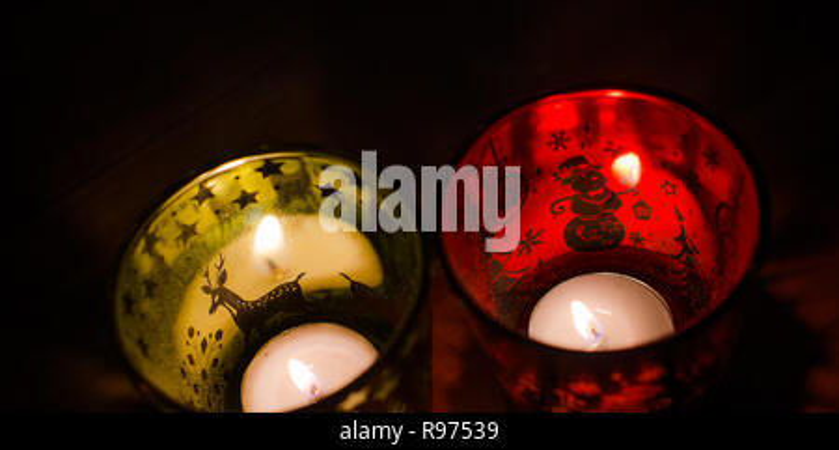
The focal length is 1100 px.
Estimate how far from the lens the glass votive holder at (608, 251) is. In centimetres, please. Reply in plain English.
The glass votive holder at (608, 251) lies at roughly 29.7 cm from the camera.
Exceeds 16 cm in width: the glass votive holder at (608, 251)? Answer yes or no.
No.
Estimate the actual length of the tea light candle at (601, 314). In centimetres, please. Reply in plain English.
At full length, the tea light candle at (601, 314) measures close to 3.6 cm.
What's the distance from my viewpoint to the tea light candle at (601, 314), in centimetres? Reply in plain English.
Along the camera's viewing axis, the tea light candle at (601, 314) is 28.4 cm out.
